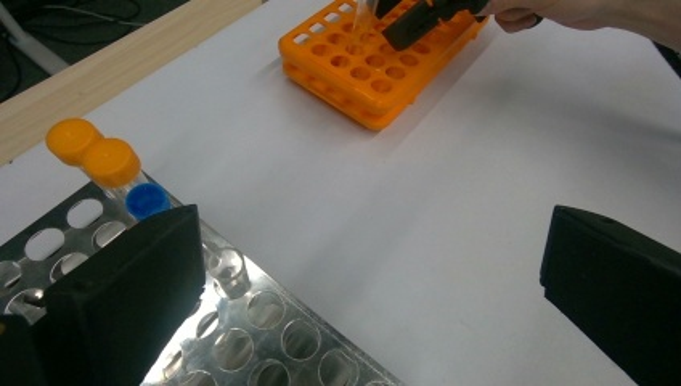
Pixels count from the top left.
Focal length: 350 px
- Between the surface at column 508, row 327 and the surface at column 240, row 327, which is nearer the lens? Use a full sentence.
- Between the surface at column 240, row 327 and the surface at column 508, row 327, the lens is nearest to the surface at column 240, row 327.
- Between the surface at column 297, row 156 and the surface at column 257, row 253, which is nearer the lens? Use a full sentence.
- Between the surface at column 257, row 253 and the surface at column 297, row 156, the lens is nearest to the surface at column 257, row 253.
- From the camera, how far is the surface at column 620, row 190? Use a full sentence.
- Along the camera's viewing axis, the surface at column 620, row 190 is 12.6 inches out.
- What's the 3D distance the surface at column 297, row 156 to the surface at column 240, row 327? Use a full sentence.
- The real-world distance between the surface at column 297, row 156 and the surface at column 240, row 327 is approximately 6.8 inches.
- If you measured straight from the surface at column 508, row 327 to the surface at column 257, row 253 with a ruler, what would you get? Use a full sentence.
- The straight-line distance between the surface at column 508, row 327 and the surface at column 257, row 253 is 7.6 inches.
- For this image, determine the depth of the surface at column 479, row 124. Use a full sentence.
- The surface at column 479, row 124 lies at roughly 13.7 inches from the camera.
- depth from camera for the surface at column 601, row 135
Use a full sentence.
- The surface at column 601, row 135 lies at roughly 13.9 inches from the camera.
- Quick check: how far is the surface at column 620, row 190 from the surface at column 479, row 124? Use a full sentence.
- The vector from the surface at column 620, row 190 to the surface at column 479, row 124 has a length of 5.5 inches.
